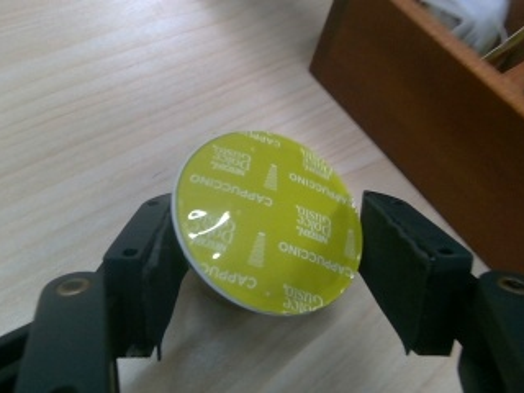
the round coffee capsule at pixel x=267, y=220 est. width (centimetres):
4.9
